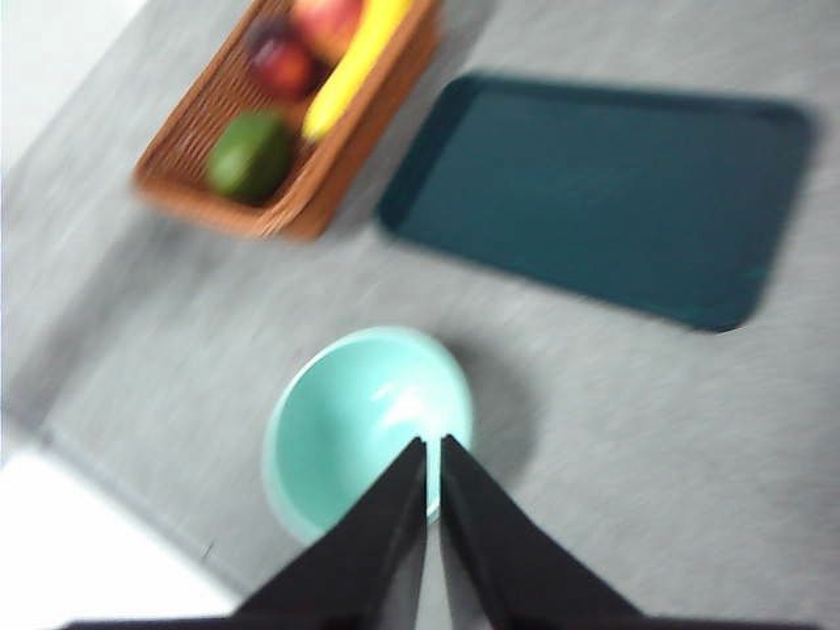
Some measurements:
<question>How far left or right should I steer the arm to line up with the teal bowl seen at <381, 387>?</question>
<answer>From here, 0.032 metres to the left.</answer>
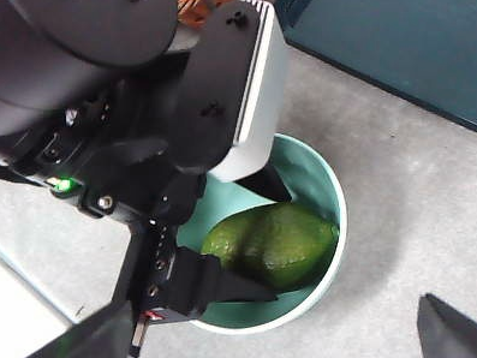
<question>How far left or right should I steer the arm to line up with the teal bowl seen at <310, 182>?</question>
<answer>From here, 0.022 metres to the right.</answer>
